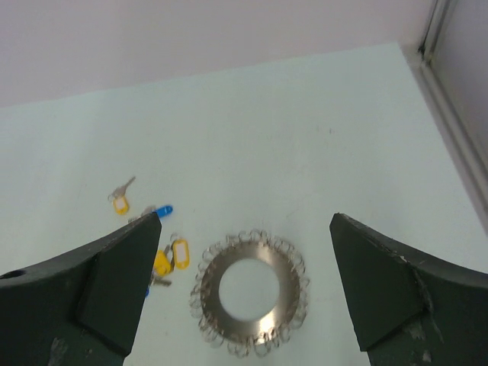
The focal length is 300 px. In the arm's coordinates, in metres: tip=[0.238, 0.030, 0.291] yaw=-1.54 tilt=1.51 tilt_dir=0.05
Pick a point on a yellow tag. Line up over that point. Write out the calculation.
Yellow tag: pixel (180, 245)
Where the gripper would land: (294, 324)
Error right in the image ~ -0.163 m
Error up in the image ~ 0.114 m
Image right, in the arm's axes = (cos(yaw), sin(yaw)) = (cos(-1.54), sin(-1.54)) = (0.031, -1.000)
Image up, in the arm's axes = (-sin(yaw), cos(yaw)) = (1.000, 0.031)
Move = error right * image right + error up * image up = -0.163 * (0.031, -1.000) + 0.114 * (1.000, 0.031) = (0.109, 0.167) m
Target = tip + move = (0.238, 0.030) + (0.109, 0.167) = (0.347, 0.197) m
Length of the move = sqrt(0.109**2 + 0.167**2) = 0.199 m
Lined up before the move (within 0.02 m)? 0.199 >= 0.02, so no
